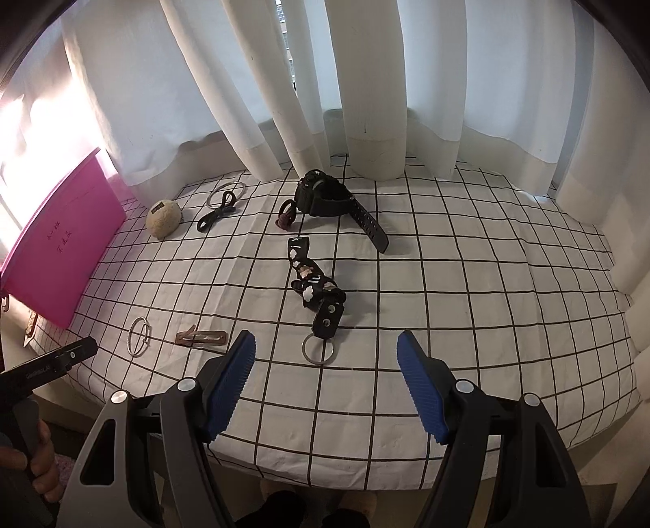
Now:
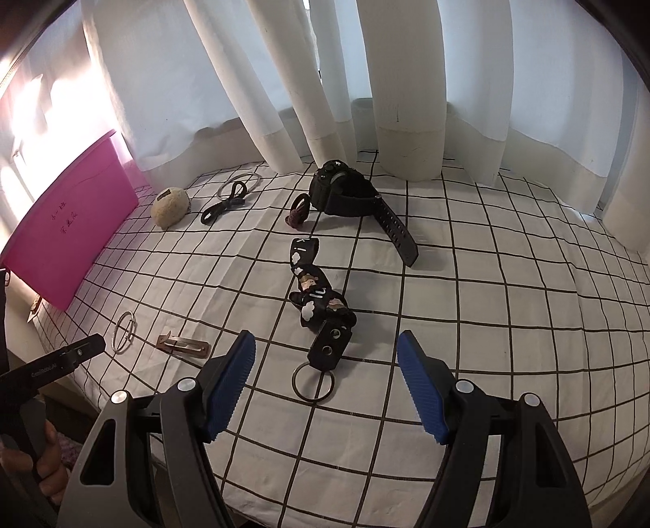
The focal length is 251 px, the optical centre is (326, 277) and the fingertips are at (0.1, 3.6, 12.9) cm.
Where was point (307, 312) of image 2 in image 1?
[307, 294]
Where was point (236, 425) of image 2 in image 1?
[260, 394]
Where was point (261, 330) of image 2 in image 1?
[270, 315]
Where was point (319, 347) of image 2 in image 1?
[320, 321]
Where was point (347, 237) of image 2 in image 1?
[329, 233]
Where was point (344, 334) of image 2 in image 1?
[338, 308]
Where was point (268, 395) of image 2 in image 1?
[284, 365]
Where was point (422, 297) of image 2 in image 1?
[395, 276]
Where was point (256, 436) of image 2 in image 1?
[279, 399]
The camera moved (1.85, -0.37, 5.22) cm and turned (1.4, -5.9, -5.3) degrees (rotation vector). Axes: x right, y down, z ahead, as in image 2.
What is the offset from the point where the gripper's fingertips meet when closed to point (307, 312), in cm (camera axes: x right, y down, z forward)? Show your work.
Match in image 1: (307, 294)
Lens distortion: small
Corrected for the turn = (307, 294) rotated by (-1.4, 5.9, 5.3) degrees = (331, 299)
Shift in x = 331 - 307 = 24 px
Pixels from centre = 331 - 326 = 5 px
Depth = (focal length * move right - pixels from centre * move ahead) / shift = (251 * 1.85 - 5 * 5.22) / 24 = (464.35 - 26.1) / 24 = 438.25 / 24 = 18.3 cm
Right of the camera = (x - centre x) * depth / focal length = (307 - 326) * 18.3 / 251 = -1.4 cm
Down from the camera = (y - centre y) * depth / focal length = (312 - 277) * 18.3 / 251 = 2.6 cm
Offset = (right, down, depth) - fingertips = (-1.4, 2.6, 18.3) - (0.1, 3.6, 12.9) = (-1.5, -1.0, 5.4) cm
Between the fingers? no
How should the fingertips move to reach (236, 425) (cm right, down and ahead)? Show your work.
Match in image 1: (260, 394)
Lens distortion: too large to triangulate
Estimated depth ≈ 15.0 cm
Right of the camera ≈ -6.6 cm
Down from the camera ≈ 10.8 cm
Offset = (right, down, depth) - fingertips = (-6.6, 10.8, 15.0) - (0.1, 3.6, 12.9) = (-6.7, 7.2, 2.1) cm
Between the fingers? no
